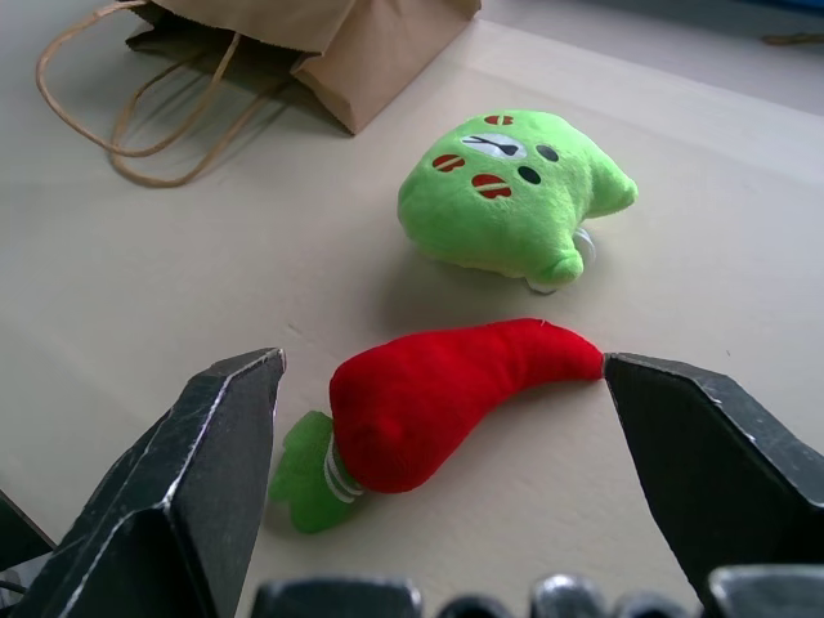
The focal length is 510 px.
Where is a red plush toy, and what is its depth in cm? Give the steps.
Location: (407, 399)
Edges: (387, 343), (451, 451)
Size in pixels = sqrt((451 - 387)^2 + (451 - 343)^2) = 126 px
Actual size ≈ 4.4 cm
Distance from the camera = focal length * actual size / size in pixels = 510 * 4.4 / 126 = 17.8 cm
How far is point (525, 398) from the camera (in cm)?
19.2
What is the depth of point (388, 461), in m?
0.165
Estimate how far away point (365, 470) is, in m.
0.167
